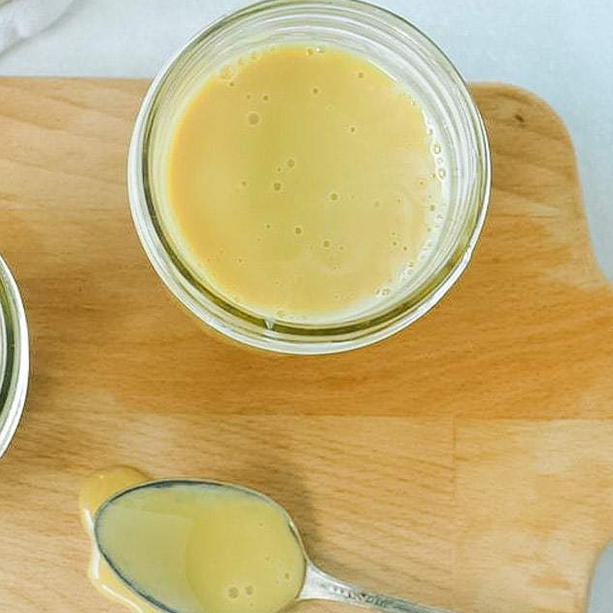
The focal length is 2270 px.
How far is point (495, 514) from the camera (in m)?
0.529
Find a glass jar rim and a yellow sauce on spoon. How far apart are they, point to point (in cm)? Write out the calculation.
Glass jar rim: pixel (197, 72), depth ≈ 50.7 cm
Yellow sauce on spoon: pixel (188, 552), depth ≈ 52.2 cm
Offset in the image plane ≈ 11.0 cm
Depth offset = 52.2 − 50.7 = 1.5 cm
Straight-line distance = √(offset in the image plane² + depth offset²) = √(11.0² + 1.5²) = 11.1 cm
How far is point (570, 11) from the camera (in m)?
0.572
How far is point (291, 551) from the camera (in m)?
0.520
